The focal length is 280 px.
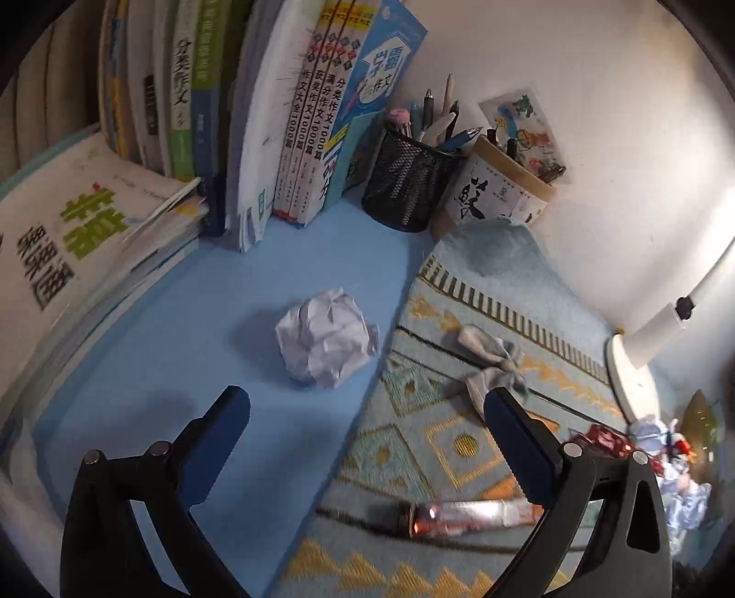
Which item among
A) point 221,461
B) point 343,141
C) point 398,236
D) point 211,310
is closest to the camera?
point 221,461

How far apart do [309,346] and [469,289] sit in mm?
178

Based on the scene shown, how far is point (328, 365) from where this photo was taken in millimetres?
135

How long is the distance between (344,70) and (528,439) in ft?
0.695

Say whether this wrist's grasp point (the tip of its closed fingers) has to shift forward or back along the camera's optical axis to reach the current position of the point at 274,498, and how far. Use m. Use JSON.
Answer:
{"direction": "back", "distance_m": 0.021}

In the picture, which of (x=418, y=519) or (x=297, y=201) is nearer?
(x=418, y=519)

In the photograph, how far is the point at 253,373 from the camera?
0.488 feet

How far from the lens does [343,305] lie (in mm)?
147

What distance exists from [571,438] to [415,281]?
20.0cm

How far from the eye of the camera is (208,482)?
0.066 m

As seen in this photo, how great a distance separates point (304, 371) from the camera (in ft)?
0.446

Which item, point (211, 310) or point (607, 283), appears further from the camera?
point (607, 283)

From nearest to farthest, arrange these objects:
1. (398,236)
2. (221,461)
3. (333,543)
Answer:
(221,461), (333,543), (398,236)

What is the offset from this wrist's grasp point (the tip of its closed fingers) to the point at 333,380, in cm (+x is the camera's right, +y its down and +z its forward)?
(-1.5, 0.2, 0.7)

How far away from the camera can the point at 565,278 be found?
315mm

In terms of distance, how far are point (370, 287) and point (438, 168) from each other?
0.132 metres

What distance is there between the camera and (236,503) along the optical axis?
0.332ft

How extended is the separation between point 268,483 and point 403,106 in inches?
13.60

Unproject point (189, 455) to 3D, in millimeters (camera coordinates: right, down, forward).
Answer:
(-49, 42, 60)

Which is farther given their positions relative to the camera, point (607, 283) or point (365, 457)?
point (607, 283)

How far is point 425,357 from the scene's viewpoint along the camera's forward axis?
18.9 cm

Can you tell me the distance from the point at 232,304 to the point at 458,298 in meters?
0.183

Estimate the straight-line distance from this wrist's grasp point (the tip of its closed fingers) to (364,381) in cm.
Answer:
3.7

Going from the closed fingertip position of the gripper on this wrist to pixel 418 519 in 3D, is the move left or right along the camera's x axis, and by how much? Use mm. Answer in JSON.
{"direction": "right", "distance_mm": 26}

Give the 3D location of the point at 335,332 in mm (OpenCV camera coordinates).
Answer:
(-14, 12, 135)

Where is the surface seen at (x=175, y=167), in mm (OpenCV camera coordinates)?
(-129, -95, 144)

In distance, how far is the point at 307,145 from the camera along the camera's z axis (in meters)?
0.180
